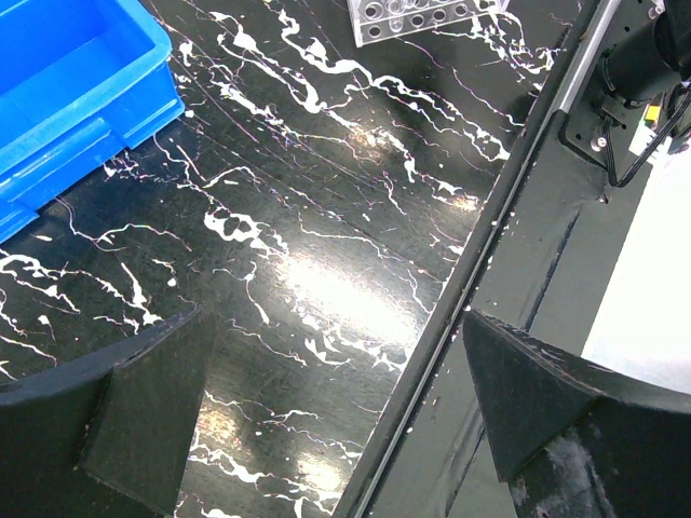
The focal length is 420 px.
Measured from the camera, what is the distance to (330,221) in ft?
1.156

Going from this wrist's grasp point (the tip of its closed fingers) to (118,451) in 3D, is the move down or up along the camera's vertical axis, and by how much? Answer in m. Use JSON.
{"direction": "down", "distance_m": 0.018}

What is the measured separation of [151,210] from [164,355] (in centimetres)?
25.1

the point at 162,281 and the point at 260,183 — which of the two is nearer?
the point at 162,281

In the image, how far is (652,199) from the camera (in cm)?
42.3

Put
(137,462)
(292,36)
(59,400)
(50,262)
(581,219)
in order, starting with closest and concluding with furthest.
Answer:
1. (59,400)
2. (137,462)
3. (50,262)
4. (292,36)
5. (581,219)

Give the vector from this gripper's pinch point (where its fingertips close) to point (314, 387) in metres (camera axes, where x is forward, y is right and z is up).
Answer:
(0.185, -0.024, -0.080)

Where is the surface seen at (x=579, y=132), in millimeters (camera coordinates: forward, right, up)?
(403, 225, 127)

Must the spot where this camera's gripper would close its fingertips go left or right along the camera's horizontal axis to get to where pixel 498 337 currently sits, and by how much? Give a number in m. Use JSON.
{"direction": "right", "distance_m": 0.045}

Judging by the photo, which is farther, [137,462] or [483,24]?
[483,24]

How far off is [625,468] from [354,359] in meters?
0.284

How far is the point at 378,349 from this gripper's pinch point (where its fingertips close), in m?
0.208

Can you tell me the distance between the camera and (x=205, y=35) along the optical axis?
0.347 meters

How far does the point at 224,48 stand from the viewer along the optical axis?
13.76 inches

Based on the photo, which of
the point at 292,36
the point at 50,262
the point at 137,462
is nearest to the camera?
the point at 137,462

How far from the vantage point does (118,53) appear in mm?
322

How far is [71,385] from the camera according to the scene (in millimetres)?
74

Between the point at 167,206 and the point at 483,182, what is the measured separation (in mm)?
273

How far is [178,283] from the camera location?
32.1 centimetres

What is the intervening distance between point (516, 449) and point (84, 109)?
10.85 inches

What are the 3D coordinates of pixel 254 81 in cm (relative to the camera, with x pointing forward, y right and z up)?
(35.1, -7.8, 15.2)

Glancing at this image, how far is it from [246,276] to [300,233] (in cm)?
5.6

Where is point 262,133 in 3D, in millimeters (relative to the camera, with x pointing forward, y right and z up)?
(348, -70, 108)

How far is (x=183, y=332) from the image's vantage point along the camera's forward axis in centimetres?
11.6

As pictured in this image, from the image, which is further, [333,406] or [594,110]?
[594,110]

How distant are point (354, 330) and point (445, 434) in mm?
117

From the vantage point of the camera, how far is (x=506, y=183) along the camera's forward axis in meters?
0.393
